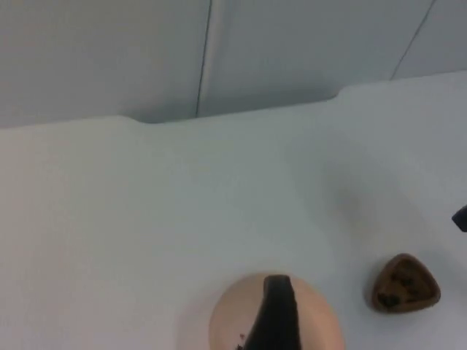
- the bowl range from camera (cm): 49.5
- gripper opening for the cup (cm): 8.5
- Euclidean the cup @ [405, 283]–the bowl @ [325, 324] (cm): 16.8
